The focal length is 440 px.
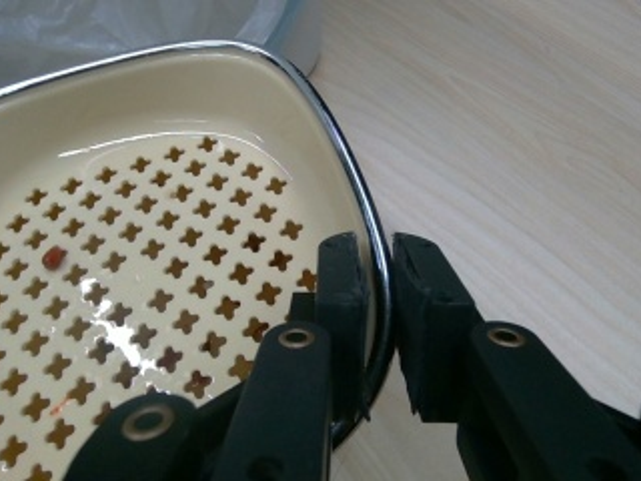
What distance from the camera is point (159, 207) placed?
0.142 meters

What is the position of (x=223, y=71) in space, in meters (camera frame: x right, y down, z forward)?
(-0.032, -0.056, 0.146)

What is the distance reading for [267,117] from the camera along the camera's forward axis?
0.486 ft

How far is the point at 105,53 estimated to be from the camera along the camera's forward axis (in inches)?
7.33

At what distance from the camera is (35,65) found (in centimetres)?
18.4

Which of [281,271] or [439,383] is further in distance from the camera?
[281,271]

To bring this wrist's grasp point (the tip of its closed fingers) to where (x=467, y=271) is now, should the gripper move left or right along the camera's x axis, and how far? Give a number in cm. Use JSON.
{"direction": "right", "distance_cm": 6.8}

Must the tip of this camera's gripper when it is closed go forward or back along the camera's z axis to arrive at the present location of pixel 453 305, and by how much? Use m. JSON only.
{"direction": "back", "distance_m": 0.038}

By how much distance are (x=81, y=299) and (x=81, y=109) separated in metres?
0.070

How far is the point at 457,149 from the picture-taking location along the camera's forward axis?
277 mm

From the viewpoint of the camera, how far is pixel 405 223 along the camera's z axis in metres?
0.254

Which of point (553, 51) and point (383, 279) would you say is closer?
point (383, 279)

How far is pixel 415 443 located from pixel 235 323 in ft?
0.427

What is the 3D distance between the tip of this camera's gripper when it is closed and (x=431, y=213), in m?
0.155

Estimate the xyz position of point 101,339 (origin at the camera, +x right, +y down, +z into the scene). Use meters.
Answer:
(-0.057, 0.026, 0.114)

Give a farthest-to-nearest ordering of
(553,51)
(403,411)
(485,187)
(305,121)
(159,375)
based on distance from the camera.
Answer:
(553,51), (485,187), (403,411), (305,121), (159,375)

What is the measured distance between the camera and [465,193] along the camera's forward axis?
0.260 meters

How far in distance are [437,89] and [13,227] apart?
26.3 cm

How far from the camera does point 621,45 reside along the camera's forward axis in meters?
0.310

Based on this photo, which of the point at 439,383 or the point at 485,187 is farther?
the point at 485,187

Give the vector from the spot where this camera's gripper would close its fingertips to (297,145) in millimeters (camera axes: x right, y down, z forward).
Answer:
(-20, -39, 28)

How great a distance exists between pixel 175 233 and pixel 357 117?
196 millimetres

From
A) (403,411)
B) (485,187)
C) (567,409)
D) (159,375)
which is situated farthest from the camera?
(485,187)

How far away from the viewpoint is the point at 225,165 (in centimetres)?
15.1

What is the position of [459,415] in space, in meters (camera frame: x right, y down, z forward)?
(0.025, 0.031, 0.076)

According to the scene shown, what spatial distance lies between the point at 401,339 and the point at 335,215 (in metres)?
0.045
